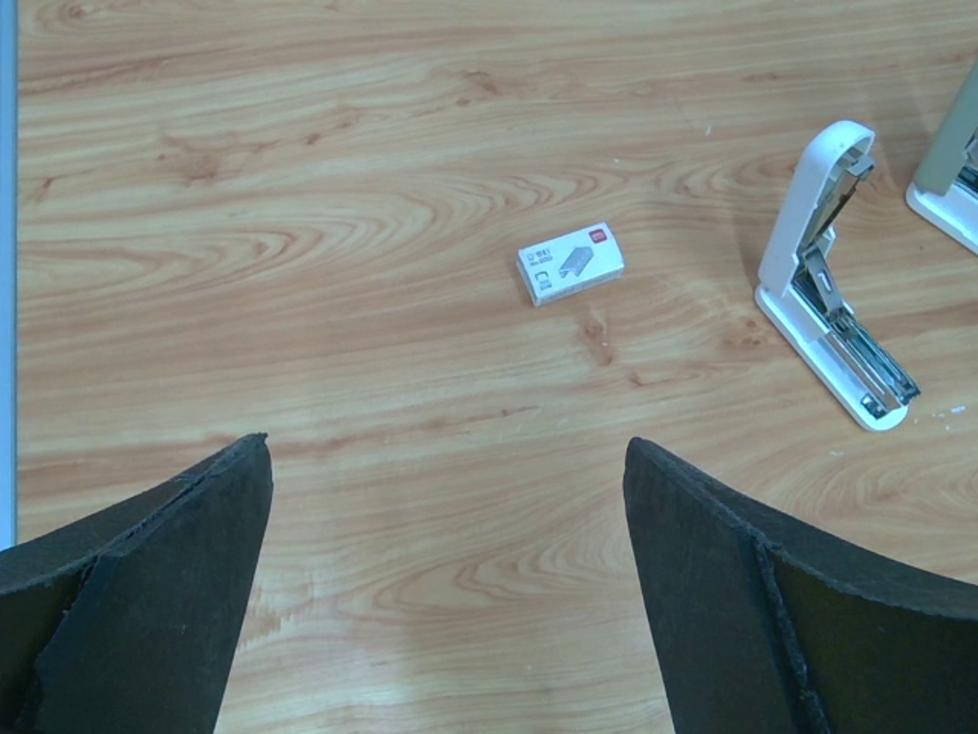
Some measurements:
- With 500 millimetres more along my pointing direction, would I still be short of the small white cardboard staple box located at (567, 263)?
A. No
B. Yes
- A
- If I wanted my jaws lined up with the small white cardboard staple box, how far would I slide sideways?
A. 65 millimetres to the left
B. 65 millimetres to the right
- B
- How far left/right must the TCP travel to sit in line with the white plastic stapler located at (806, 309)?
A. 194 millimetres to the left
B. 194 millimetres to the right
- B
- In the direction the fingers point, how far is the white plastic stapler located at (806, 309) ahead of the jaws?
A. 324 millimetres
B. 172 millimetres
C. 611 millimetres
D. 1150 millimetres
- B
